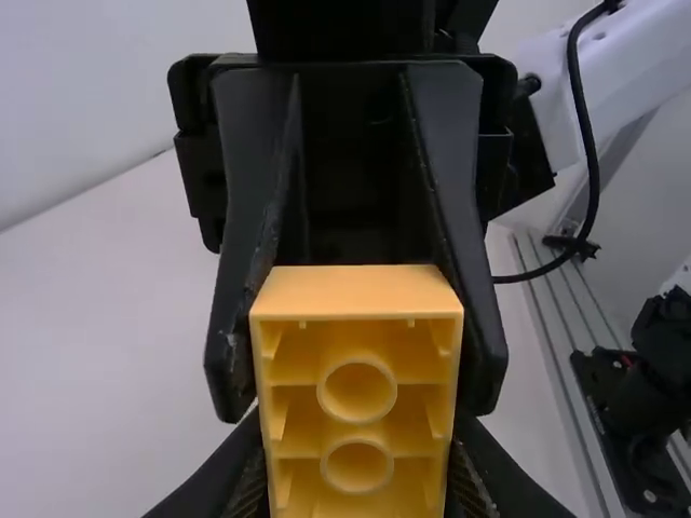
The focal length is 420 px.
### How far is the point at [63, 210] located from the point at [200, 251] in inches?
7.0

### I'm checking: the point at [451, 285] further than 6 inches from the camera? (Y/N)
N

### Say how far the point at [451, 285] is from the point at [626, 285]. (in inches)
37.5

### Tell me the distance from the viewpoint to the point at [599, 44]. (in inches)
7.8

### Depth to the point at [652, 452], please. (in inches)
16.8

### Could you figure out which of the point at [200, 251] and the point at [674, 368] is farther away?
point at [200, 251]

